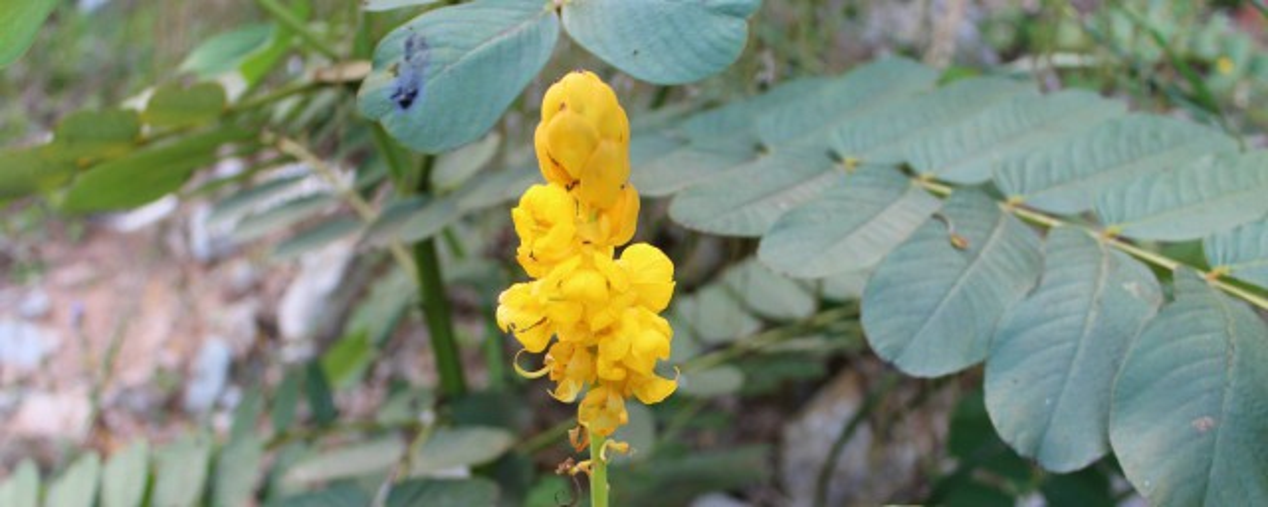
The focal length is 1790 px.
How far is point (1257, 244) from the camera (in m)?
0.816
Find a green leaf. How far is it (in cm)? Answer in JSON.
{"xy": [1066, 351], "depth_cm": 79.1}
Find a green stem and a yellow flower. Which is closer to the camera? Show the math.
Green stem: at (436, 304), depth ≈ 109.9 cm
Yellow flower: at (585, 270), depth ≈ 64.9 cm
Depths: 64.9 < 109.9
Closer to the camera: yellow flower
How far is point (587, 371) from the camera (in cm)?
66.2
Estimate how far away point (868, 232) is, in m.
0.856
